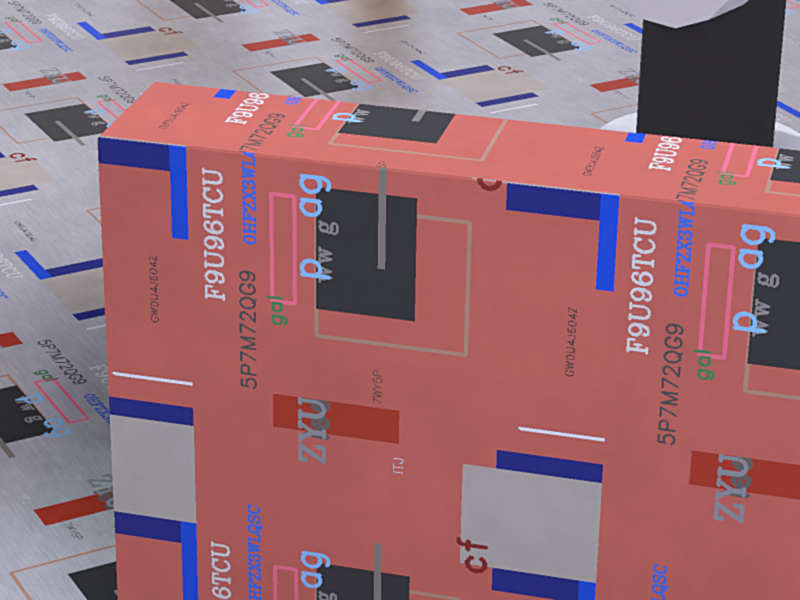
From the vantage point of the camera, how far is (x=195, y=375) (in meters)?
0.842

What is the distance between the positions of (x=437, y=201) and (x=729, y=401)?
120 millimetres

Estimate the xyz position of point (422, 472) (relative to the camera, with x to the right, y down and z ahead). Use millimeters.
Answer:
(8, 62, 835)

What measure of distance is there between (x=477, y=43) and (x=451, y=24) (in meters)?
0.040

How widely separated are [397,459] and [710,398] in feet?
0.384

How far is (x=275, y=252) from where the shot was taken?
2.664 feet

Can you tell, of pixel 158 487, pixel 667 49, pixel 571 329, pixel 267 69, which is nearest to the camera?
pixel 571 329

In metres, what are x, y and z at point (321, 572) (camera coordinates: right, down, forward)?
(-0.029, 0.101, 0.864)

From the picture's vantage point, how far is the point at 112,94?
4.663 ft

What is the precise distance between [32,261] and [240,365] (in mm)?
393

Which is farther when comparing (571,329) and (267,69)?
(267,69)

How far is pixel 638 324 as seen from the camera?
789 mm

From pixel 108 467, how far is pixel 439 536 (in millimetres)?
220

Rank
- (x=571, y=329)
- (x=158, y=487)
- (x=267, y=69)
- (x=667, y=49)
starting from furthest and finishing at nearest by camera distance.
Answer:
(x=267, y=69), (x=667, y=49), (x=158, y=487), (x=571, y=329)

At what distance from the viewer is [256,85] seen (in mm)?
1439

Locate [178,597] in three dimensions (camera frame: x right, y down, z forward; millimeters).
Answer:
(-84, 113, 886)

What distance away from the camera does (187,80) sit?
1445mm

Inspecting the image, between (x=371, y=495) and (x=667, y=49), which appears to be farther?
(x=667, y=49)

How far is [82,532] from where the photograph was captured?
0.965 metres

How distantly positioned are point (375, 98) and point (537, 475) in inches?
24.77

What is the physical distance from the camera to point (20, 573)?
936 millimetres

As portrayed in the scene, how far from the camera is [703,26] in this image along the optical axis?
119.9cm
